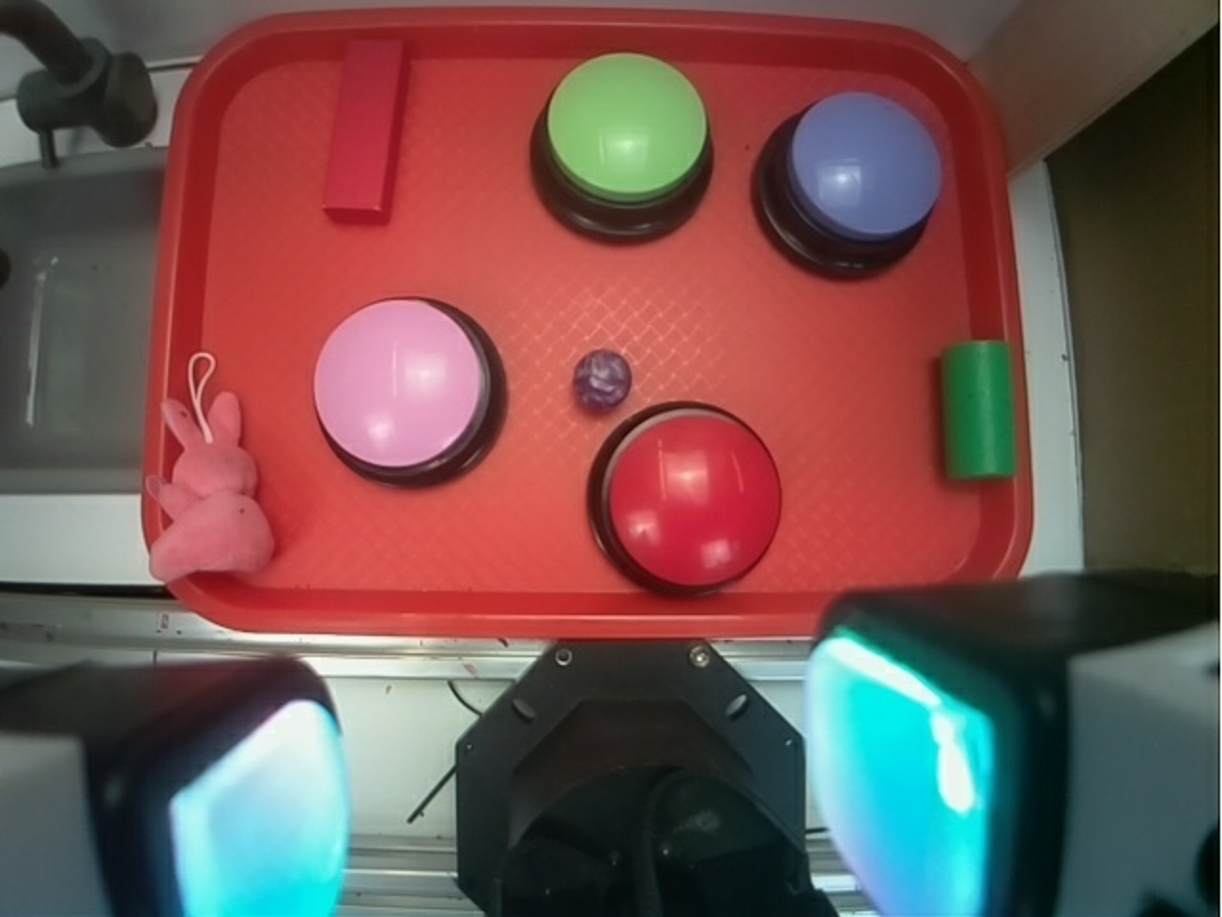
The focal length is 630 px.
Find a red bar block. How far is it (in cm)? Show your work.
Pixel: (363, 127)
Endpoints: (332, 125), (397, 134)
Size in the image = sqrt((397 - 332)**2 + (134 - 125)**2) = 66 px
True size ~ 3.2 cm
Distance = focal length * true size / size in the image = 630 * 3.2 / 66 = 30.5 cm
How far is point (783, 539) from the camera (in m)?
0.29
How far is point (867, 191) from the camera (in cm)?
27.7
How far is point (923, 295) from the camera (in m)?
0.31
